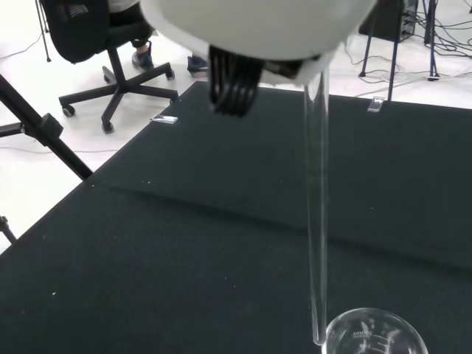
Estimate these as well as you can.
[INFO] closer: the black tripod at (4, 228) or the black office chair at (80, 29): The black tripod.
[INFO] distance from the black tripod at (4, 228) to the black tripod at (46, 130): 116.1 cm.
